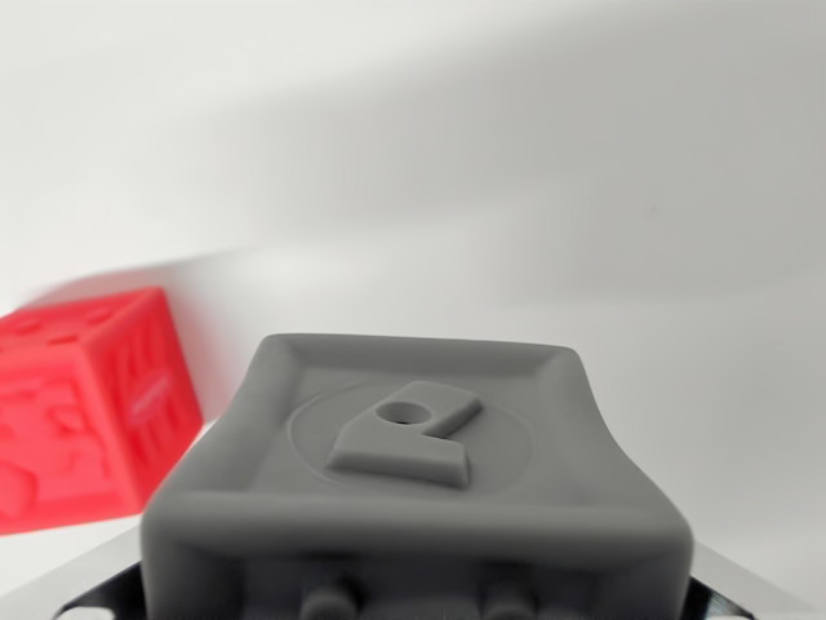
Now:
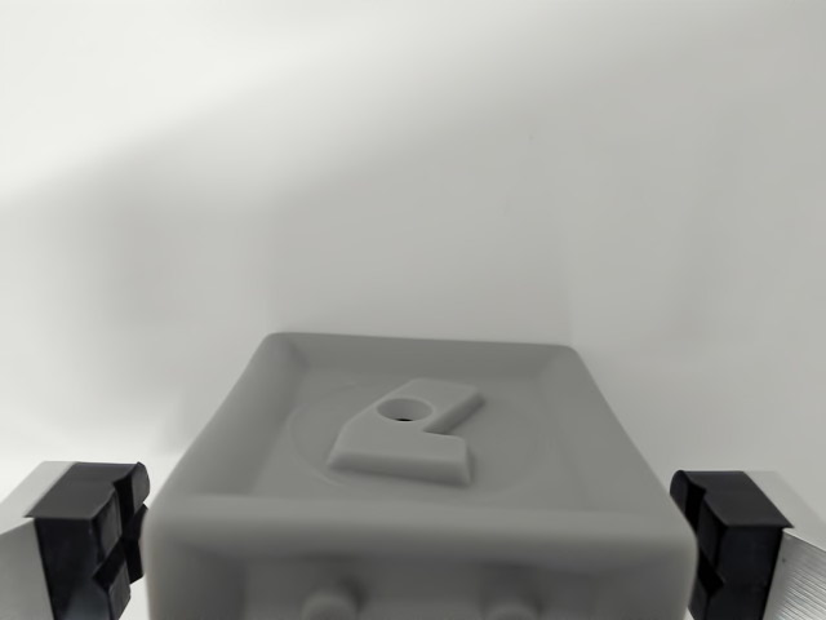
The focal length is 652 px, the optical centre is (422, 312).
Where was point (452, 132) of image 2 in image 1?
[684, 66]
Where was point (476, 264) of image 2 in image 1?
[681, 140]
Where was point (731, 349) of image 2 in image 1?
[805, 205]
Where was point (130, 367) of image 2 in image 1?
[483, 177]
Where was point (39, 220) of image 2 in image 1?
[458, 88]
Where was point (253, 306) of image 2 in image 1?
[557, 150]
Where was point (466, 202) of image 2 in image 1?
[683, 105]
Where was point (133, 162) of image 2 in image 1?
[516, 62]
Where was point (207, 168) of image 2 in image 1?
[553, 70]
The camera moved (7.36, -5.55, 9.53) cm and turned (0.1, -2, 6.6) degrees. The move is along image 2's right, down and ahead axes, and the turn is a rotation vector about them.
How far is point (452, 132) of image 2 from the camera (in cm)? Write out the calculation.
Match in image 1: (684, 66)
Lens distortion: small
Corrected for the turn = (684, 66) rotated by (-0.1, 2, -6.6) degrees = (680, 34)
Parallax in x = 680 - 452 = 228 px
Pixels from centre = 680 - 422 = 258 px
Depth = (focal length * move right - pixels from centre * move ahead) / parallax = (652 * 7.36 - 258 * 9.53) / 228 = (4798.72 - 2458.74) / 228 = 2339.98 / 228 = 10.3 cm
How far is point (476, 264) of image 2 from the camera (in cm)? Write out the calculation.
Match in image 1: (681, 140)
Lens distortion: small
Corrected for the turn = (681, 140) rotated by (-0.1, 2, -6.6) degrees = (686, 108)
Parallax in x = 686 - 476 = 210 px
Pixels from centre = 686 - 422 = 264 px
Depth = (focal length * move right - pixels from centre * move ahead) / parallax = (652 * 7.36 - 264 * 9.53) / 210 = (4798.72 - 2515.92) / 210 = 2282.8 / 210 = 10.9 cm
